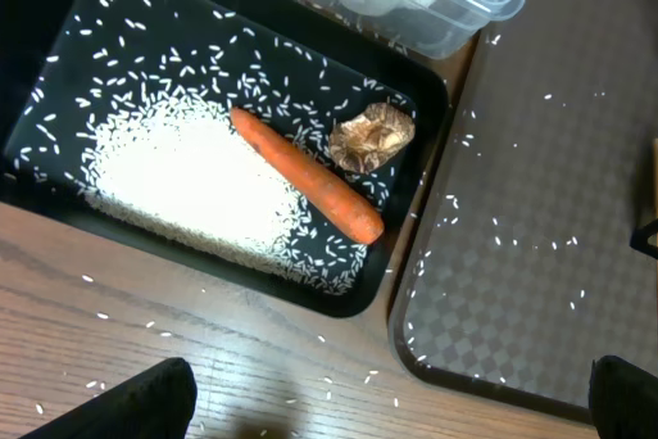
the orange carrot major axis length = 132 mm
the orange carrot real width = 23 mm
